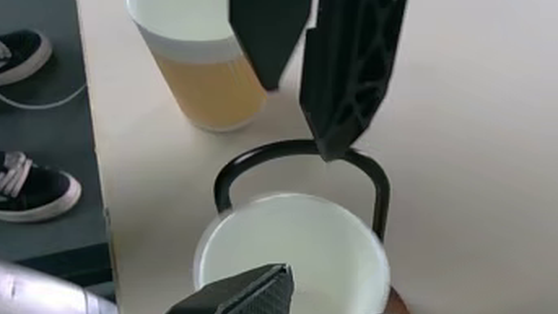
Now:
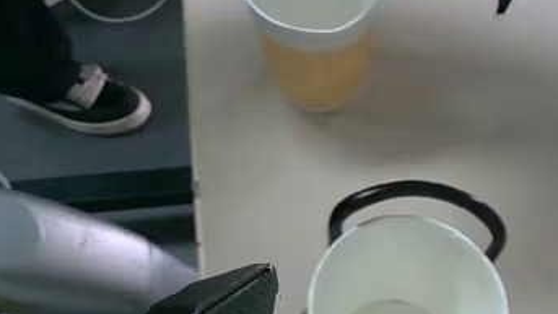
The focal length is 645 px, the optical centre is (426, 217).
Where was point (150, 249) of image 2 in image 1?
[85, 295]
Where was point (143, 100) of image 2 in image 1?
[73, 182]
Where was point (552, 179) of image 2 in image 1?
[453, 165]
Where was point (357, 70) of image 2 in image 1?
[255, 85]
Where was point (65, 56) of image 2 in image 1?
out of view
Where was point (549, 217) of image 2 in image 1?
[453, 199]
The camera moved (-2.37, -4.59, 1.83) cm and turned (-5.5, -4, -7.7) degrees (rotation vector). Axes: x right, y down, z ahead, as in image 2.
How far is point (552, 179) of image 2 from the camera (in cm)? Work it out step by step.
In image 1: (453, 165)
Lens distortion: small
Without the rotation = (453, 165) rotated by (5.5, 4, 7.7) degrees = (510, 109)
Shift in y = 109 - 179 = -70 px
Pixels from centre = 109 - 217 = -108 px
Depth = (focal length * move down - pixels from centre * move ahead) / shift = (645 * (-4.59) - (-108) * 1.83) / (-70) = (-2960.55 - (-197.64)) / (-70) = -2762.91 / (-70) = 39.5 cm
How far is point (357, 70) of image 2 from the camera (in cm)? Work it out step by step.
In image 1: (255, 85)
Lens distortion: small
Without the rotation = (255, 85) rotated by (5.5, 4, 7.7) degrees = (322, 2)
Shift in y = 2 - 70 = -68 px
Pixels from centre = 2 - 217 = -215 px
Depth = (focal length * move down - pixels from centre * move ahead) / shift = (645 * (-4.59) - (-215) * 1.83) / (-68) = (-2960.55 - (-393.45)) / (-68) = -2567.1 / (-68) = 37.8 cm
